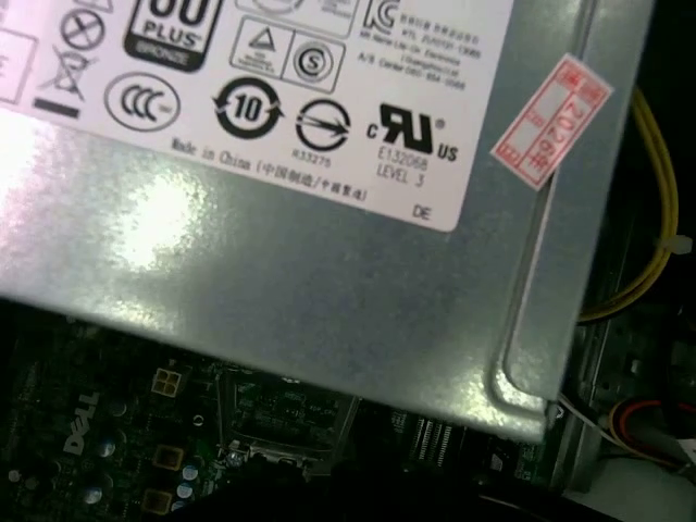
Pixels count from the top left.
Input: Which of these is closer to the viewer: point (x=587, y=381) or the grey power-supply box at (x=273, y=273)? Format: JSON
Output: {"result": "grey power-supply box at (x=273, y=273)"}
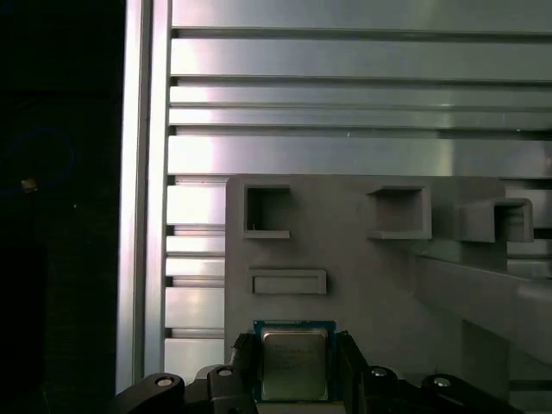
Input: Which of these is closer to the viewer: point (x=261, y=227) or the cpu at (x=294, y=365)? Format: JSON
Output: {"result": "cpu at (x=294, y=365)"}
